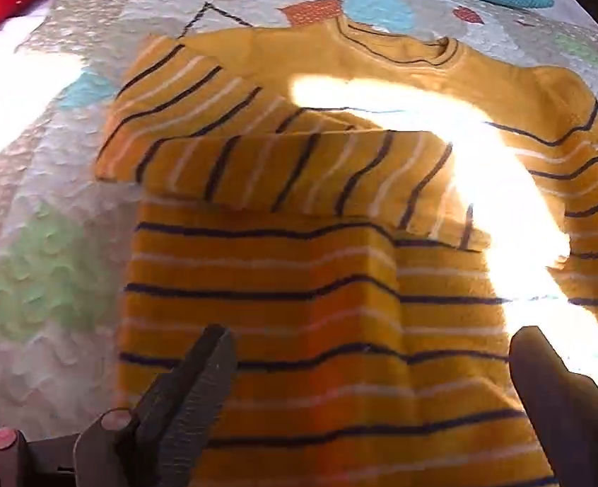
- What's the camera's distance to the quilted bedspread at 46,276?
- 23.1 cm
- What's the camera's distance to the surface at 495,359?
- 21.7 cm
- What's the camera's distance to the surface at 346,50?
- 39.0 cm
